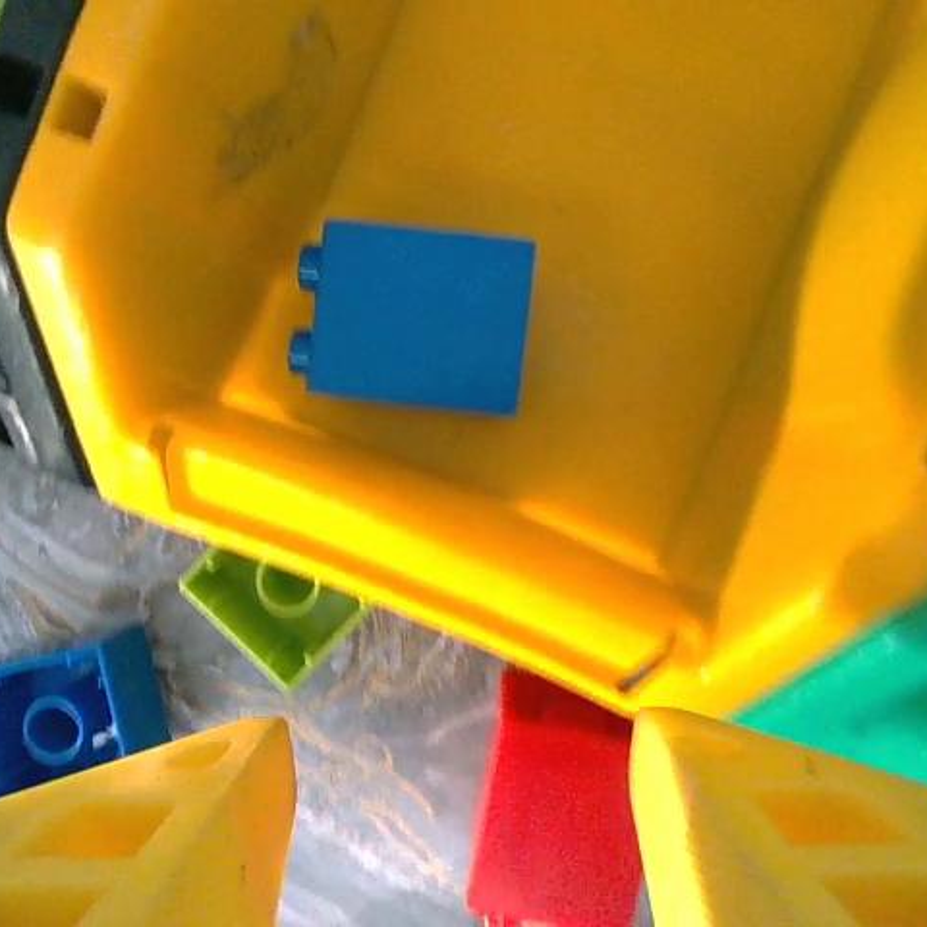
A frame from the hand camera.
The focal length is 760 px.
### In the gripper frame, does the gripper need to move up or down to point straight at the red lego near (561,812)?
In the gripper's own frame, pointing straight at the red lego near (561,812) requires the gripper to move down.

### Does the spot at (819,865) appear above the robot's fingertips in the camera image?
No.

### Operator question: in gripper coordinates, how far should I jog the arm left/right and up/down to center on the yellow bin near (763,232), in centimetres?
Move the gripper 6.5 centimetres right and 4.8 centimetres up.

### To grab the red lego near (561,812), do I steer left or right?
The answer is right.

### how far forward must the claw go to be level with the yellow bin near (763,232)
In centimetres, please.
About 9.6 centimetres, forward only.

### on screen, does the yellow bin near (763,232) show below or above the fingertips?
In the picture, the yellow bin near (763,232) is above the fingertips.

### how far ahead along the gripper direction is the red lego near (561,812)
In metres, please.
Roughly 0.030 metres.

